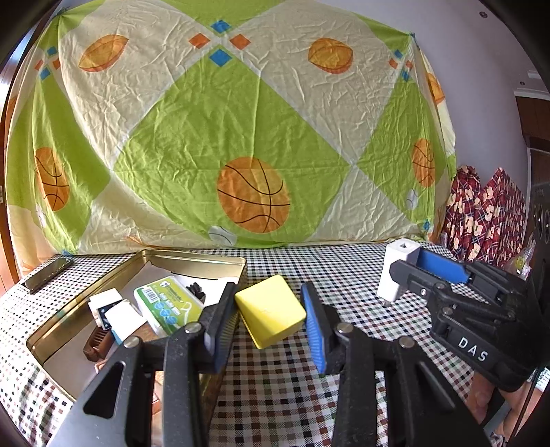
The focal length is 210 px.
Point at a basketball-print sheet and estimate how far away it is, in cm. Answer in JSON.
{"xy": [161, 123], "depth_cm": 33.0}
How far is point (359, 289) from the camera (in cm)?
33.1
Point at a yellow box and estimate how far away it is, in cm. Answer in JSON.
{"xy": [272, 312], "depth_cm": 9.8}
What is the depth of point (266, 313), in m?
0.098
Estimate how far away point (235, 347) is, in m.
0.209
